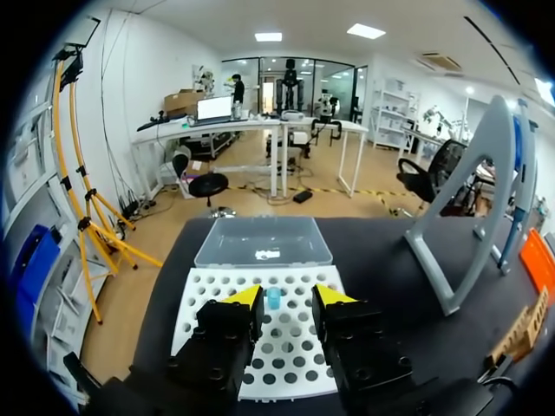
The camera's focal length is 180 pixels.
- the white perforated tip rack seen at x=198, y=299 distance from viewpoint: 11.9 cm.
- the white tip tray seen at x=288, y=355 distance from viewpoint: 9.3 cm.
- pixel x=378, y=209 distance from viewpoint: 172.5 cm.
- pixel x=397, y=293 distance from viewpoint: 19.3 cm.
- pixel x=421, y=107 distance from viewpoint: 317.8 cm.
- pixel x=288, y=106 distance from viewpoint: 249.9 cm.
